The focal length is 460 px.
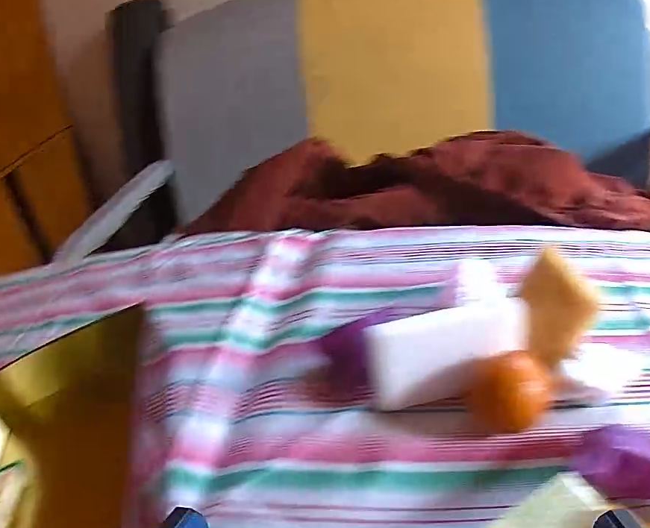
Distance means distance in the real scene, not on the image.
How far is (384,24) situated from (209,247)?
0.640 m

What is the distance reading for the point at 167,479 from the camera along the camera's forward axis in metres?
0.276

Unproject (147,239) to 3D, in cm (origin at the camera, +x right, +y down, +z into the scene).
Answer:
(-49.0, -8.7, 121.0)

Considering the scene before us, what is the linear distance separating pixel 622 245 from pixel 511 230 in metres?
0.119

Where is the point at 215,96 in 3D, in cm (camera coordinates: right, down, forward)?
(-26.6, -40.6, 102.4)

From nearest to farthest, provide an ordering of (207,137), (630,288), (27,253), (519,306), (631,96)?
(519,306), (630,288), (631,96), (207,137), (27,253)

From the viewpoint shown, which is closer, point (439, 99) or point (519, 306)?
point (519, 306)

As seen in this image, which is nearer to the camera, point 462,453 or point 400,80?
point 462,453

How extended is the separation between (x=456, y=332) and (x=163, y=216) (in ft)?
3.460

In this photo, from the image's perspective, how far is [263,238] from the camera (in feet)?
1.745

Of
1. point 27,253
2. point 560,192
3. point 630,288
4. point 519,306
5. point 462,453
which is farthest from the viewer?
point 27,253

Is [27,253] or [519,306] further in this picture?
[27,253]

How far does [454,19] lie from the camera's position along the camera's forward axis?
83.9 centimetres

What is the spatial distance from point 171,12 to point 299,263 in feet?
3.504

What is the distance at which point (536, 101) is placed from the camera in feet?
2.785

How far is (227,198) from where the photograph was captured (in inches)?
27.04

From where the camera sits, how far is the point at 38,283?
65.3 centimetres

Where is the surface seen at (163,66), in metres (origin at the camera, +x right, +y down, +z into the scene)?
(-0.411, -0.512, 1.035)

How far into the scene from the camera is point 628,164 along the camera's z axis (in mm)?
836

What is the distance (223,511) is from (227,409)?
92mm

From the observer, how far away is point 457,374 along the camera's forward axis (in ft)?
0.900

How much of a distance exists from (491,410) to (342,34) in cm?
88.9

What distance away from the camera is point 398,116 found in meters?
0.937
